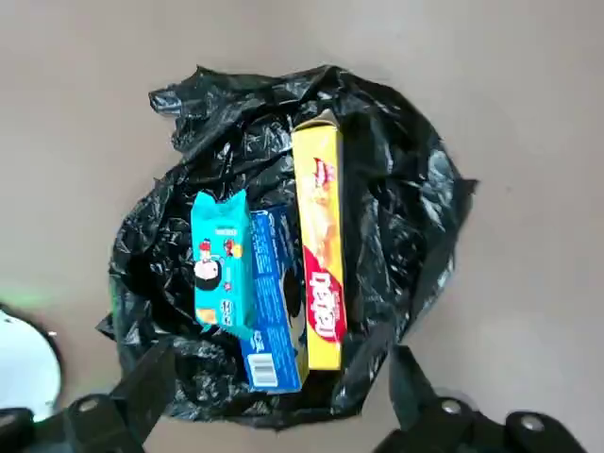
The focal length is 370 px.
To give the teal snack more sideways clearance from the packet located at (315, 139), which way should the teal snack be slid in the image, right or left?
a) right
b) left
b
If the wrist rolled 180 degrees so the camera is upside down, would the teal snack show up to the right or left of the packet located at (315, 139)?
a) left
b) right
b
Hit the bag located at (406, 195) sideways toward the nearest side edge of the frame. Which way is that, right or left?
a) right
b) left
a
